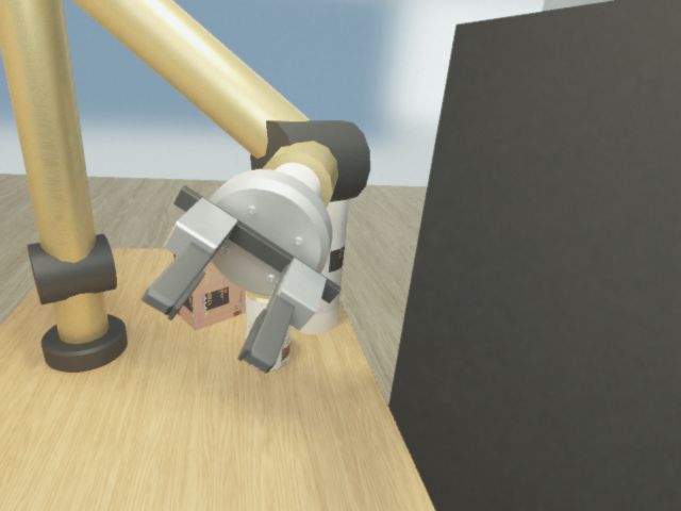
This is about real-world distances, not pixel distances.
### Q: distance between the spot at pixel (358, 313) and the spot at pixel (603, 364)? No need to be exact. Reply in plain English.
The spot at pixel (358, 313) and the spot at pixel (603, 364) sit about 1.94m from each other.

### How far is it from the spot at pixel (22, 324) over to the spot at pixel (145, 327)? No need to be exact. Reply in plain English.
The direct distance between the spot at pixel (22, 324) and the spot at pixel (145, 327) works out to 0.19m.

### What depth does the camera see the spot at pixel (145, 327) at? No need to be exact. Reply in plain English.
As far as I can tell, the spot at pixel (145, 327) is 0.70m from the camera.

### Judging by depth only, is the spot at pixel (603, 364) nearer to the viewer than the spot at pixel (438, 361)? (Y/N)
Y

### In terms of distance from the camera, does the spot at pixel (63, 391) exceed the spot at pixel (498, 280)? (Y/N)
N

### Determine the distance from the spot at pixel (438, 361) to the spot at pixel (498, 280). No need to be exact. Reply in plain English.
Measured point to point, the spot at pixel (438, 361) and the spot at pixel (498, 280) are 0.32m apart.

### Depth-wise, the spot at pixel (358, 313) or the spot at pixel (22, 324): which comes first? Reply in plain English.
Checking the spot at pixel (358, 313) against the spot at pixel (22, 324), the one with less depth is the spot at pixel (22, 324).

